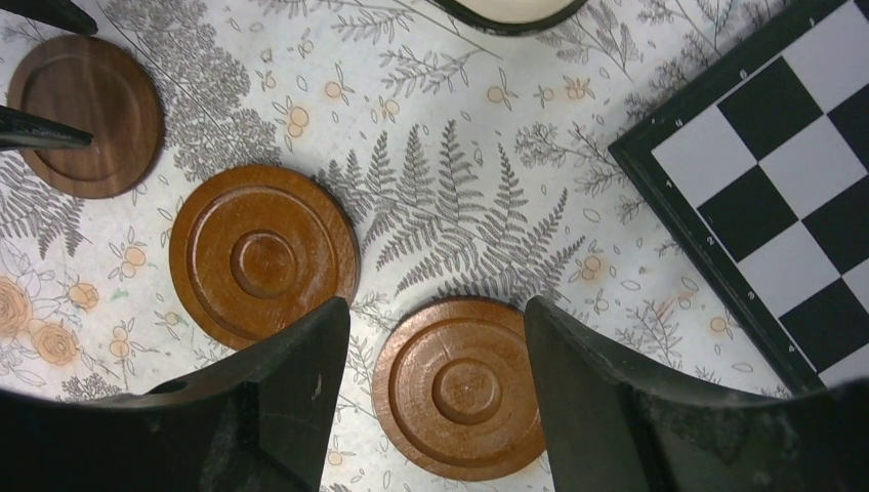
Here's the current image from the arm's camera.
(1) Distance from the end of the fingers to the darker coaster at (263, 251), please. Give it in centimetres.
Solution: 14.5
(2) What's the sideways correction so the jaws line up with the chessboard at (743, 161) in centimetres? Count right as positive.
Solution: 14.9
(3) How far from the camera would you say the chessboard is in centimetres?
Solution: 21.4
